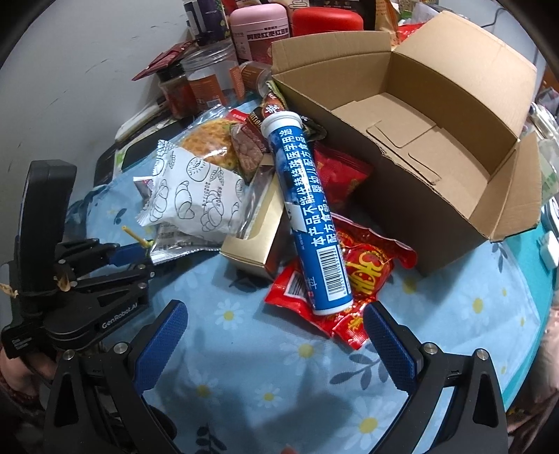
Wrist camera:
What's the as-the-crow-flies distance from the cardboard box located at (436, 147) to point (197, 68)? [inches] Roughly 13.8 inches
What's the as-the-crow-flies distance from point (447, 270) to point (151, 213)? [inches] Roughly 10.3 inches
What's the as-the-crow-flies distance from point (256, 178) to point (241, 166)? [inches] Roughly 1.6 inches
